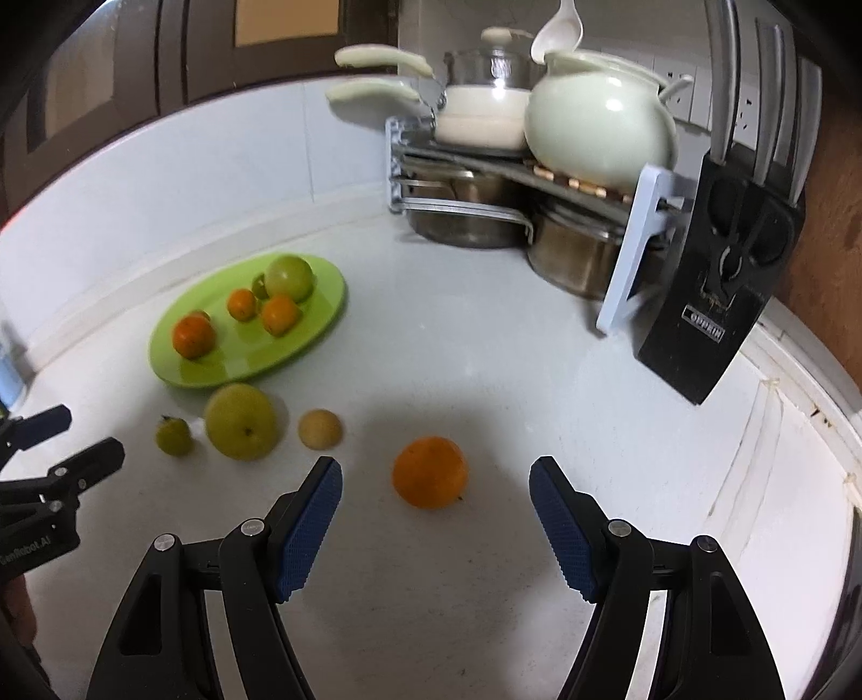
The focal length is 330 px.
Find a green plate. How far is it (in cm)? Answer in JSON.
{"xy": [318, 328], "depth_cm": 26.5}
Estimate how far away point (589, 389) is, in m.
0.251
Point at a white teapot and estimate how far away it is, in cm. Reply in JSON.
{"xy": [598, 113], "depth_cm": 18.4}
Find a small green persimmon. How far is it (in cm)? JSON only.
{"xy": [174, 436], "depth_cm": 17.8}
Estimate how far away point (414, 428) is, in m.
0.221
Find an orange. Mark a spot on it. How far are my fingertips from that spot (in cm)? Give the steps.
Where the fingertips would meet: pixel (438, 460), depth ≈ 12.9 cm
Orange: pixel (430, 473), depth ≈ 16.2 cm
Forward = object depth - fingertip depth = 16.2 - 12.9 = 3.3 cm
Right of the fingertips ≈ -0.4 cm
Down from the fingertips ≈ 1.6 cm
Distance = sqrt(forward^2 + right^2 + down^2) = sqrt(3.3^2 + (-0.4)^2 + 1.6^2) = 3.7 cm
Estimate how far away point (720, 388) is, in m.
0.252
